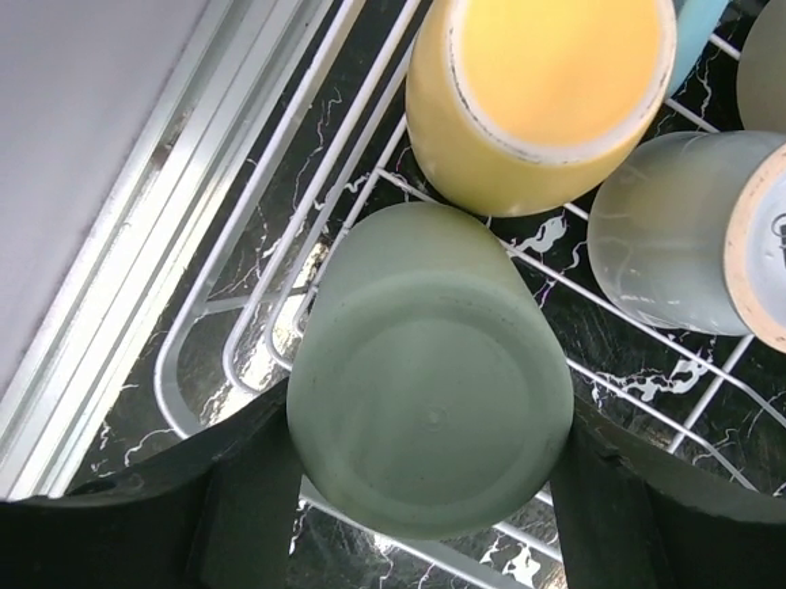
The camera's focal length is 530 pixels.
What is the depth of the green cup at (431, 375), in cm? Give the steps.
Actual span: about 5.9 cm
Opposite edges: (305, 333), (570, 422)
Span in the image = sqrt((570 - 305)^2 + (422 - 333)^2) = 280 px
Depth = focal length * actual span / span in the image = 530 * 5.9 / 280 = 11.2 cm
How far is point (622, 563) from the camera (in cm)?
8.6
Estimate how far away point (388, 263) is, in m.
0.114
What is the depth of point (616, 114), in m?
0.128
